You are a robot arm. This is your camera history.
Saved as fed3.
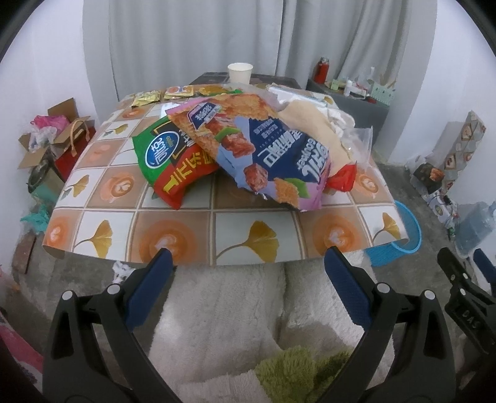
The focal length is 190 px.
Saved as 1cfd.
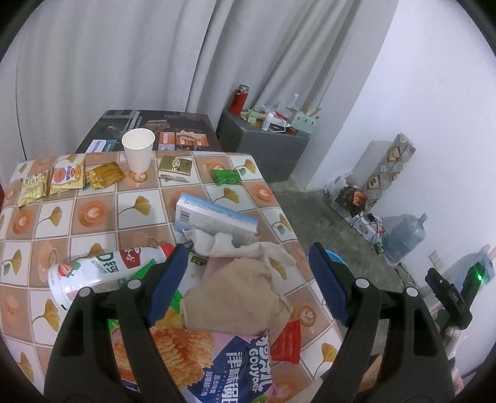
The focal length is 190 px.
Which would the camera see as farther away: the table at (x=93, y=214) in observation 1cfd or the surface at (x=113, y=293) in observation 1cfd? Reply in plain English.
Of the table at (x=93, y=214) in observation 1cfd and the surface at (x=113, y=293) in observation 1cfd, the one sitting further away is the table at (x=93, y=214) in observation 1cfd.

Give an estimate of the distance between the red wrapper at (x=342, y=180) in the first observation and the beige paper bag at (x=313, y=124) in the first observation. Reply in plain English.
Measured in 3D, the distance from the red wrapper at (x=342, y=180) in the first observation to the beige paper bag at (x=313, y=124) in the first observation is 9.8 cm.

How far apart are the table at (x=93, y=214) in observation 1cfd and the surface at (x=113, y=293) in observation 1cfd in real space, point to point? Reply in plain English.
The table at (x=93, y=214) in observation 1cfd and the surface at (x=113, y=293) in observation 1cfd are 30.7 cm apart.

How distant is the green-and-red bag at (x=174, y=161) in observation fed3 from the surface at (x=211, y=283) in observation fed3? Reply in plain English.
Measured point to point, the surface at (x=211, y=283) in observation fed3 and the green-and-red bag at (x=174, y=161) in observation fed3 are 14.1 cm apart.

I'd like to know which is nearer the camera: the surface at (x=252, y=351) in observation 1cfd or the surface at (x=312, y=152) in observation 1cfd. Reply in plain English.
Of the two, the surface at (x=252, y=351) in observation 1cfd and the surface at (x=312, y=152) in observation 1cfd, the one nearest the camera is the surface at (x=252, y=351) in observation 1cfd.

